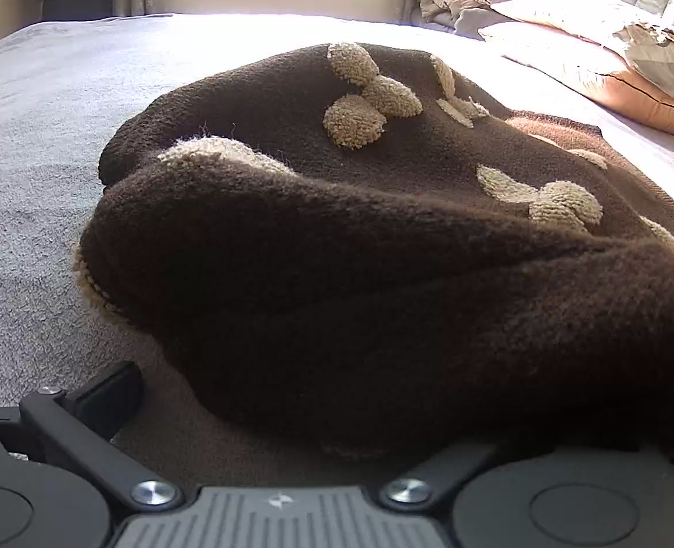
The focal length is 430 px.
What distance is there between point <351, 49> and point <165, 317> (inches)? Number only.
8.1
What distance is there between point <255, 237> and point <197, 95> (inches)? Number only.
4.3
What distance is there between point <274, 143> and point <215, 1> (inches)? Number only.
91.9
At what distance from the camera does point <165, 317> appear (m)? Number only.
0.107
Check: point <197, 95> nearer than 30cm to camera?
Yes.
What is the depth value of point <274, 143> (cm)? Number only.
18.7
